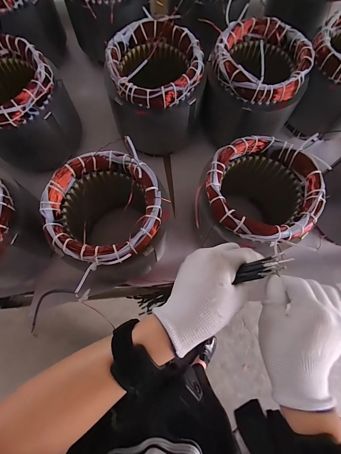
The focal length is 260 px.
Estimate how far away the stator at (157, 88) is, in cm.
42.9
